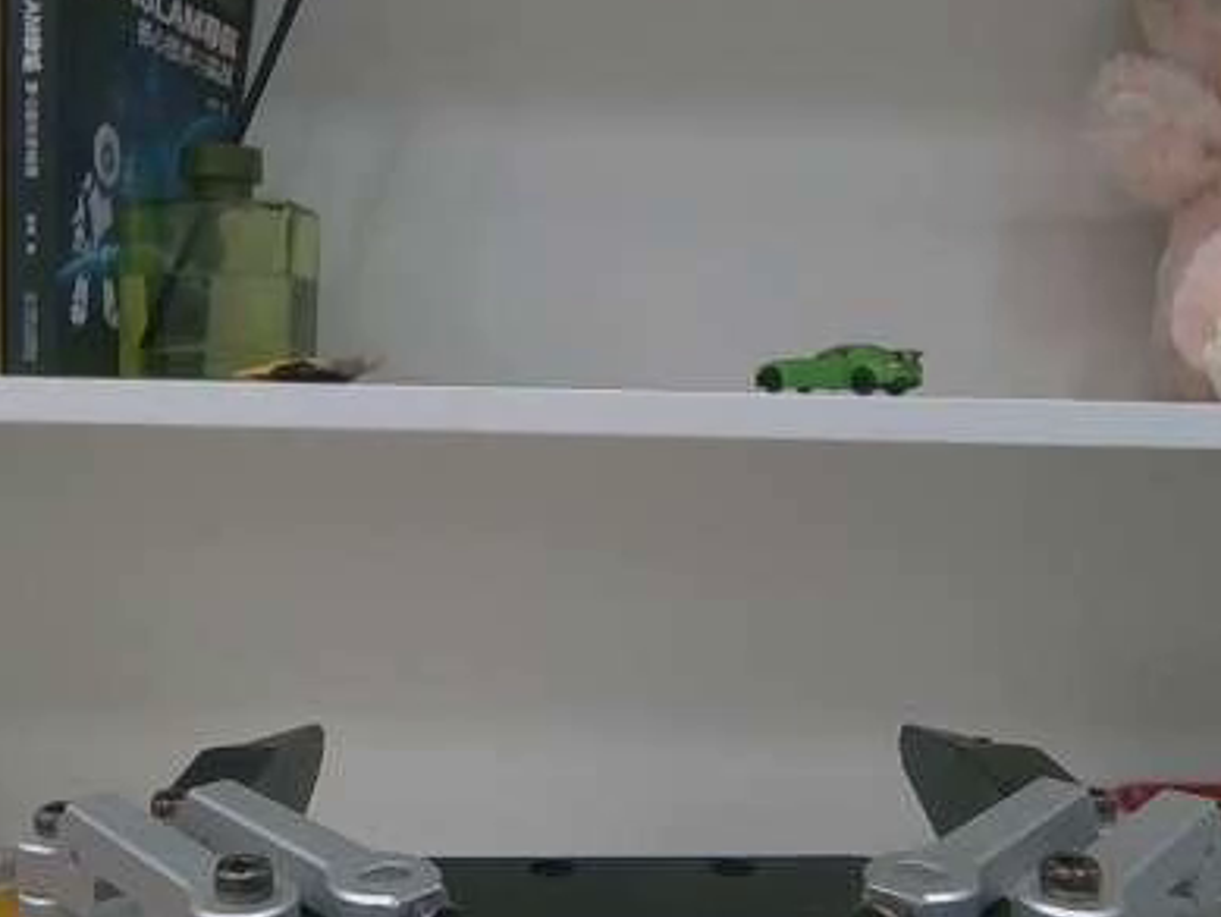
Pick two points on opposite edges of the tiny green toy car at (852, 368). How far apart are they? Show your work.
Real size ≈ 7.7 cm
Edge pixels: (761, 368), (921, 368)
Size in the image = 921 - 761 = 160 px
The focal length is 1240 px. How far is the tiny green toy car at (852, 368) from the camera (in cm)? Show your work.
Depth = focal length * real size / size in the image = 1240 * 7.7 / 160 = 59.7 cm
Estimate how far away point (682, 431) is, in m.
0.501
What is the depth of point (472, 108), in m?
0.732
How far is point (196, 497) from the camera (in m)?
0.749
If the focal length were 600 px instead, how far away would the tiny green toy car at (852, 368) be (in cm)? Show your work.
Depth = focal length * real size / size in the image = 600 * 7.7 / 160 = 28.9 cm
